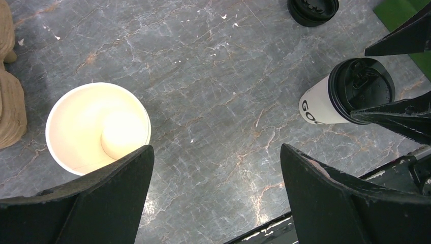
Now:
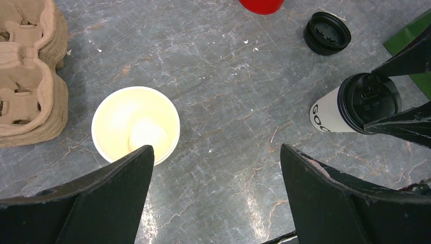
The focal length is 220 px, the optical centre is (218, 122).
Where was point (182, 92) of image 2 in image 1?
[157, 79]
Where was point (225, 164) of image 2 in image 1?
[209, 153]
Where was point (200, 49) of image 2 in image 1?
[173, 29]
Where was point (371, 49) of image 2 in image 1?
[361, 17]
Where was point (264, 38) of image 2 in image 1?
[244, 11]
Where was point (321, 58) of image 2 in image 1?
[307, 30]
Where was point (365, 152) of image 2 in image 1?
[354, 129]
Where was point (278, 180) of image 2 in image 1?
[266, 165]
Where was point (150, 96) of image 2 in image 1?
[112, 92]
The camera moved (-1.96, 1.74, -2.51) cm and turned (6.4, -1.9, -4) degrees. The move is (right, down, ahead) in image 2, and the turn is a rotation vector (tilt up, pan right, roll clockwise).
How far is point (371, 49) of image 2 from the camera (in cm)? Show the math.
In image 1: (361, 17)
Lens distortion: small
With the camera's turn undone = (361, 17) rotated by (-6.4, 1.9, 4) degrees = (371, 54)
Disparity in y = 54 − 49 = 5 px, too small to triangulate
Depth ≈ 48.7 cm
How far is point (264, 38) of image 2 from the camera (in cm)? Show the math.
In image 1: (244, 11)
Lens distortion: small
With the camera's turn undone = (244, 11) rotated by (-6.4, 1.9, 4) degrees = (257, 42)
Disparity in x = 257 − 264 = -7 px, too small to triangulate
Depth ≈ 44.3 cm
